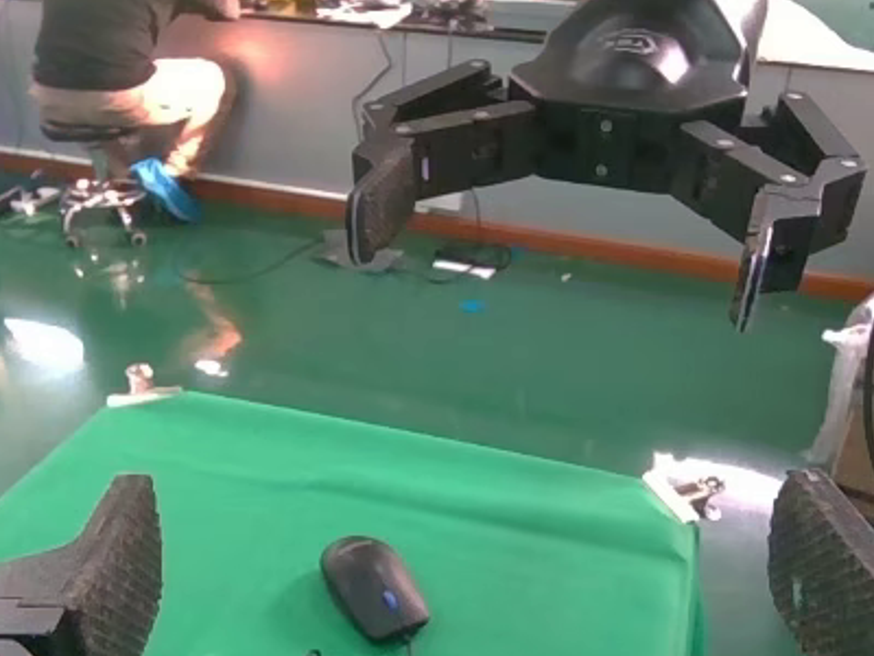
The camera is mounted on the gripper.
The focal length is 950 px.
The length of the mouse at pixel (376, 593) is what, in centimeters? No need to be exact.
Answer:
around 9cm
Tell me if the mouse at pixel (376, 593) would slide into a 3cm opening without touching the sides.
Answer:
No
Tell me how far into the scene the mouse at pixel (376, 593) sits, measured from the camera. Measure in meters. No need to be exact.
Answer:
Close to 0.71m.
